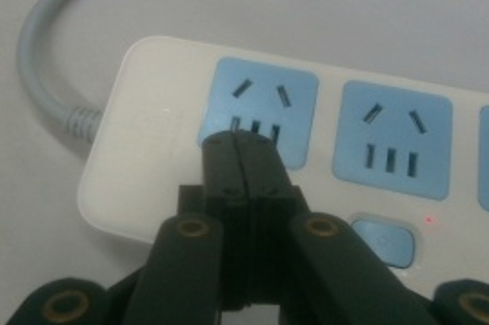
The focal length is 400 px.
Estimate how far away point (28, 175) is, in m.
0.157
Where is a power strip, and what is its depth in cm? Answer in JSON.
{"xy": [360, 155], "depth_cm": 12.0}
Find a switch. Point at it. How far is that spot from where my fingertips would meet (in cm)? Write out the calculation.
Where the fingertips would meet: pixel (230, 159), depth ≈ 11.2 cm
Switch: pixel (384, 242), depth ≈ 11.2 cm
Forward = object depth - fingertip depth = 11.2 - 11.2 = 0.0 cm
Right of the fingertips ≈ 4.4 cm
Down from the fingertips ≈ 2.4 cm
Distance = sqrt(forward^2 + right^2 + down^2) = sqrt(0.0^2 + 4.4^2 + 2.4^2) = 5.0 cm
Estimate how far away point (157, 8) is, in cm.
18.0
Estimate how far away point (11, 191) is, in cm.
15.5
